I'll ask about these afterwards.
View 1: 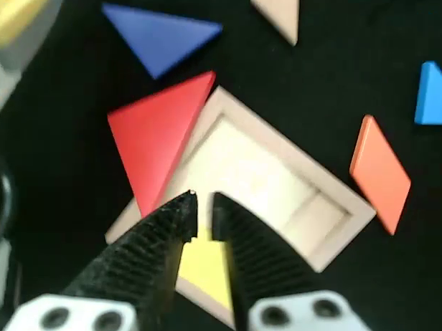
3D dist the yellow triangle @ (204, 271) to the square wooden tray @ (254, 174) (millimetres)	74
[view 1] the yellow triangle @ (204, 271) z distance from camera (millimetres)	219
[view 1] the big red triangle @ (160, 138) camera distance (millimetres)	195
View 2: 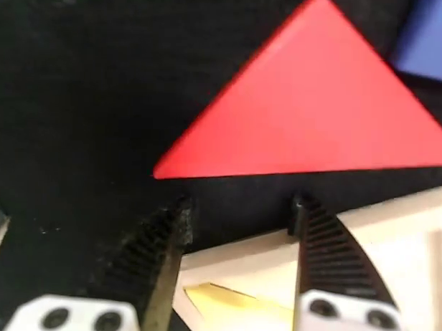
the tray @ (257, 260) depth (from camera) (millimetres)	129
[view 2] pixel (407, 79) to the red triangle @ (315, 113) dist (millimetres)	28
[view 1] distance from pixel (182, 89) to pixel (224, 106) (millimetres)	27
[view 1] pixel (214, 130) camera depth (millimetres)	197
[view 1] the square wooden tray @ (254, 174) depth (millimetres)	206
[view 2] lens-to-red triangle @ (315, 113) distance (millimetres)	99
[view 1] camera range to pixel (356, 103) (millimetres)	199
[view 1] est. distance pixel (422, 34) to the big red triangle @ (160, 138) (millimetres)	166
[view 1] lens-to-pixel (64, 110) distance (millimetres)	198
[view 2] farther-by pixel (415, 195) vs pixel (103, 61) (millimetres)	22
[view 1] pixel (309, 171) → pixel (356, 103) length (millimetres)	50
